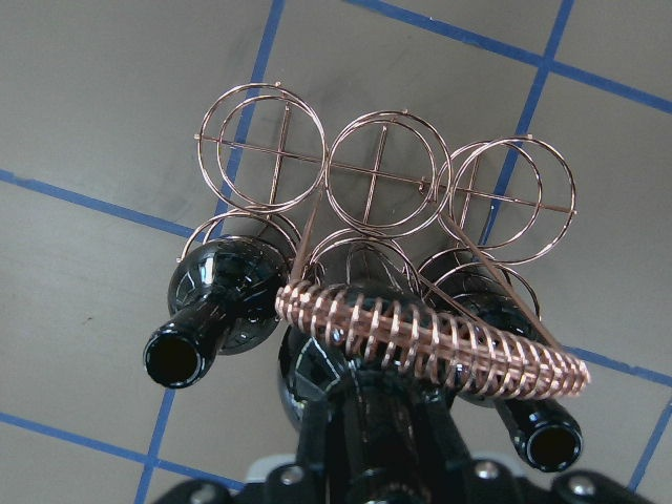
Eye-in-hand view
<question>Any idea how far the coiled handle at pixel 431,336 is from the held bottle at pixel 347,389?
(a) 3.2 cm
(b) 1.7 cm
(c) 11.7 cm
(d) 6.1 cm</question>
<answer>a</answer>
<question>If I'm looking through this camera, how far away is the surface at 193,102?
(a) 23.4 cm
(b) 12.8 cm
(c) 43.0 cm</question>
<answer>c</answer>
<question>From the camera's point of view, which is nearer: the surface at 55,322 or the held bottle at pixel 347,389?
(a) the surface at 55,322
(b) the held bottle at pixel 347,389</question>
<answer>b</answer>
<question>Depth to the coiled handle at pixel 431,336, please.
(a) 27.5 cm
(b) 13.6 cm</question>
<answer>b</answer>
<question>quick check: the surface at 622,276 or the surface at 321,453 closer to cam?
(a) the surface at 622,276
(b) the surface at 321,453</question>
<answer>b</answer>
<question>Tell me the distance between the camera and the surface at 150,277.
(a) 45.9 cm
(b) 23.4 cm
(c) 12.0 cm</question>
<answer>a</answer>
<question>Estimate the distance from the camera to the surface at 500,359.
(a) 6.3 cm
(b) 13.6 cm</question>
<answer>b</answer>
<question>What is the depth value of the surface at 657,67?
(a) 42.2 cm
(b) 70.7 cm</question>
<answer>a</answer>
